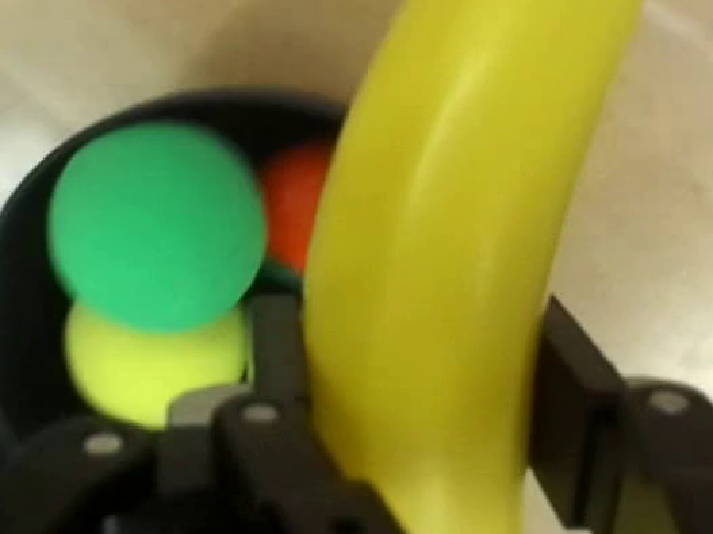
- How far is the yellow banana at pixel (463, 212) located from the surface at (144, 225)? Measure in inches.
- 5.3 in.
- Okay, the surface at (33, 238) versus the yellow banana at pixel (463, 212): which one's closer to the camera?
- The yellow banana at pixel (463, 212).
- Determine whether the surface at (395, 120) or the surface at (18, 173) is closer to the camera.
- The surface at (395, 120).
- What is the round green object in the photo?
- A green ball
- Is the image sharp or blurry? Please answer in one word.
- Blurry
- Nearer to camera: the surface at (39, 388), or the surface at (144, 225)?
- The surface at (144, 225).
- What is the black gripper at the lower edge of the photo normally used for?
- It is normally used for grasping and holding objects.
